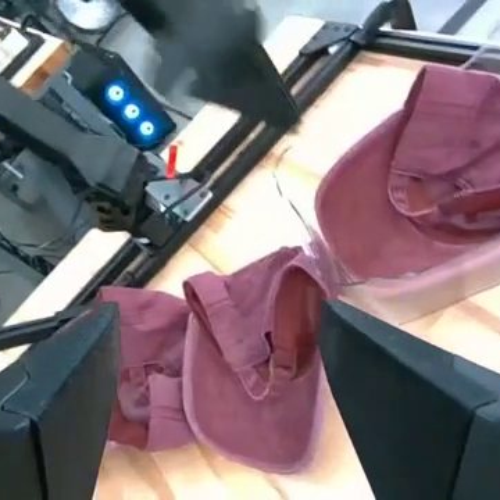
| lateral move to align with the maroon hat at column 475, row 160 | Right by 253mm |
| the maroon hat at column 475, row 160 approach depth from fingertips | 314mm |
